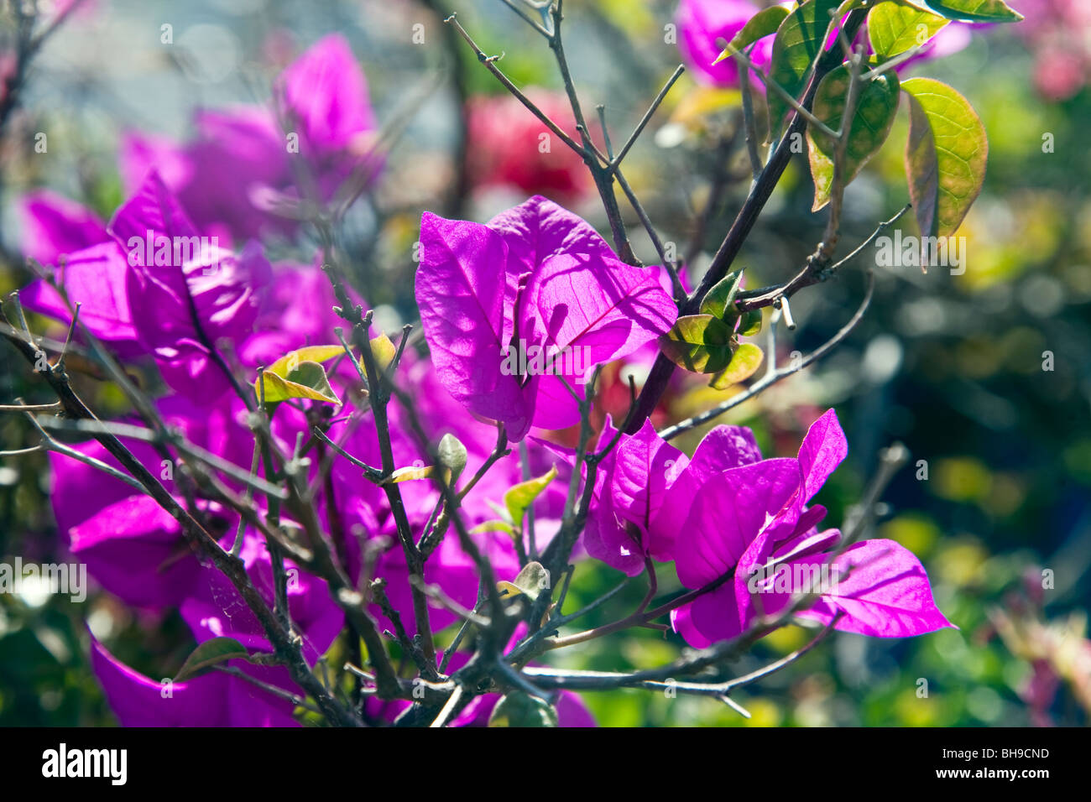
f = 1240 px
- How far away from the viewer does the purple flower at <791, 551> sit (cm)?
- Approximately 22.8cm.
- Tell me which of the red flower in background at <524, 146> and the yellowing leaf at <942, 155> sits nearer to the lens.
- The yellowing leaf.
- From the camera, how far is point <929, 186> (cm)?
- Approximately 23.6cm.
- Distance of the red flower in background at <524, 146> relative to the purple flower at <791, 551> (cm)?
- Approximately 38.6cm.
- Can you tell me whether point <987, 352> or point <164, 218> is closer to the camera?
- Point <164, 218>.
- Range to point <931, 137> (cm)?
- Approximately 23.6cm.
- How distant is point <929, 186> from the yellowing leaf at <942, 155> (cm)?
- Approximately 0.6cm.
